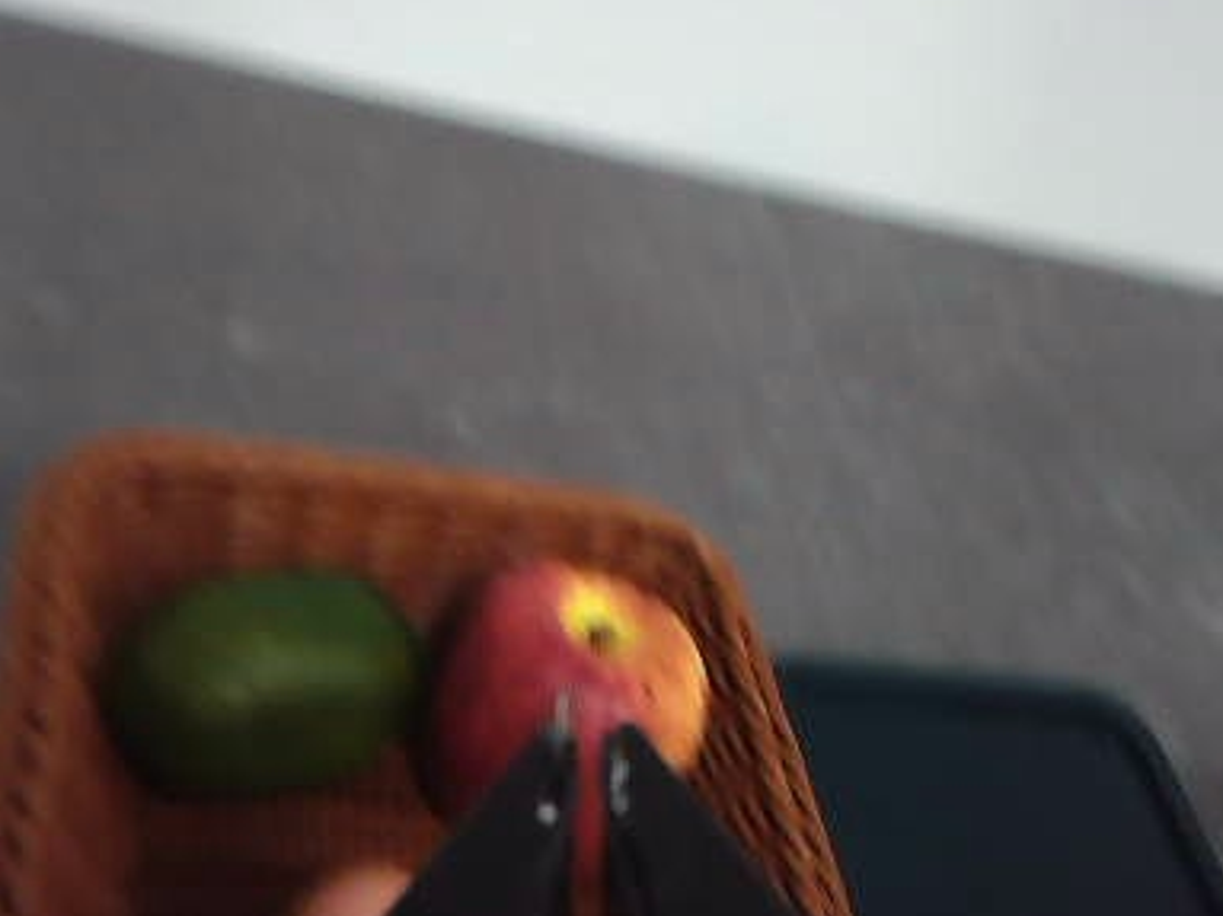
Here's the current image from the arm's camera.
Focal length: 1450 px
The green fruit — how wide is it in reality? [inches] Tell me briefly.
Around 2 in, I'd say.
Give an estimate of the overall length of the green fruit. [inches] Tell me briefly.
Best guess, 3 in.
How much distance separates the camera from the apple at (547, 633)? [inches] Tell me briefly.
The apple at (547, 633) sits about 14 in away.
How long would a straight line from the green fruit at (257, 684) to the wide brown woven wicker basket at (122, 908) be? [inches] Tell me briefly.
About 2 in.
